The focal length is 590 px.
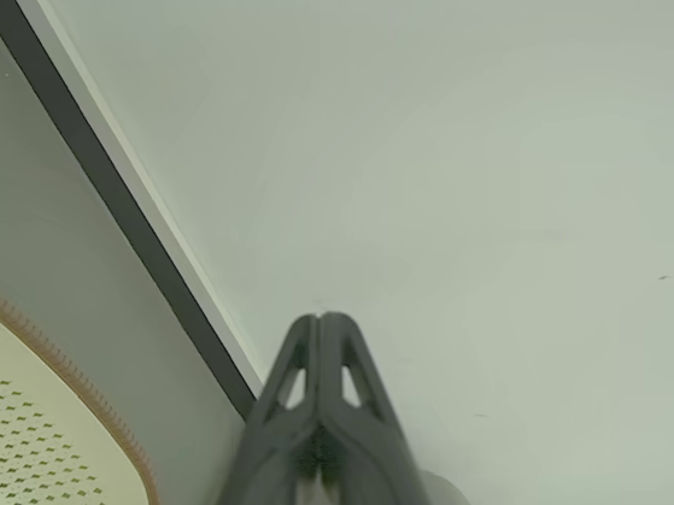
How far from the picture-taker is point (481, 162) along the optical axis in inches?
24.23

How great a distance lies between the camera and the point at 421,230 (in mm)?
672

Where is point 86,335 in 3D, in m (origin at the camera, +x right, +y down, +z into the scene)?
(-0.279, 0.093, 0.639)

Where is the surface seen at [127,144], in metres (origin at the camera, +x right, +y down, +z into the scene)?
(-0.237, -0.122, 0.658)

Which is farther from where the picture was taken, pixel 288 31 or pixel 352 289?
pixel 352 289

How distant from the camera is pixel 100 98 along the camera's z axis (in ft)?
2.040

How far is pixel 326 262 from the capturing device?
0.726 meters

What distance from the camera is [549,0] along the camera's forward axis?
1.697ft

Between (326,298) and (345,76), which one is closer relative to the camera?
(345,76)

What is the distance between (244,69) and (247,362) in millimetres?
426

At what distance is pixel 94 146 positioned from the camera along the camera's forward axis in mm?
665

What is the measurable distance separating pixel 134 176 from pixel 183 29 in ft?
0.642

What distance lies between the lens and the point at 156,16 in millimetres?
557

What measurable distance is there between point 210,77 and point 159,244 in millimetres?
244

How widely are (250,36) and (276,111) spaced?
0.080 metres

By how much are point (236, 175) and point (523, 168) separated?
30.7 cm

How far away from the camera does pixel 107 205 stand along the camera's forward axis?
2.331 feet

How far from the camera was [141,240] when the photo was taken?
740 millimetres

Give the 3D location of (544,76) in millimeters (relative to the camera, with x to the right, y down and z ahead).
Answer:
(189, -161, 555)

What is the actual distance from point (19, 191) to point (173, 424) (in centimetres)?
34.3

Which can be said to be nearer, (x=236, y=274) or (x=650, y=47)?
(x=650, y=47)
